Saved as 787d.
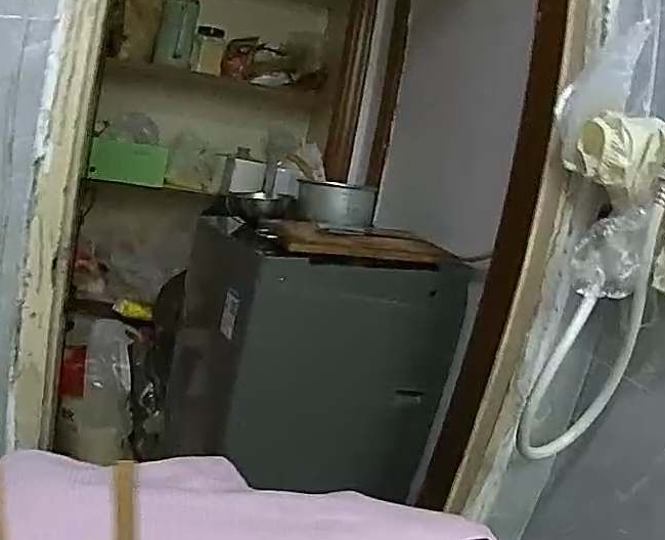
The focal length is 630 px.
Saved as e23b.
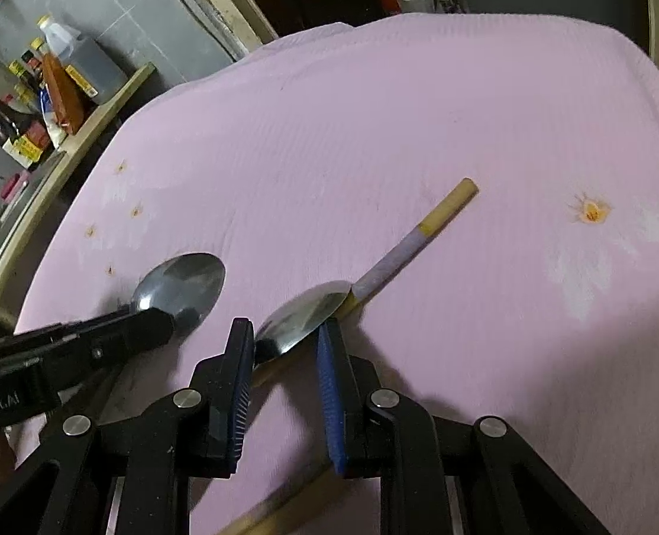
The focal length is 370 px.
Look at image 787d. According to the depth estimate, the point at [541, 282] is 0.9 m from the camera.
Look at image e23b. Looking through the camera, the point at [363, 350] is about 0.1 m away.
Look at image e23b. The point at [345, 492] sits 0.1 m from the camera.
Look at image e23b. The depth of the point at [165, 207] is 0.2 m.
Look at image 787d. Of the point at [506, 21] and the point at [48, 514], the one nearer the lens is the point at [48, 514].
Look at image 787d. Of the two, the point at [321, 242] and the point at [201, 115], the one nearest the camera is the point at [321, 242].
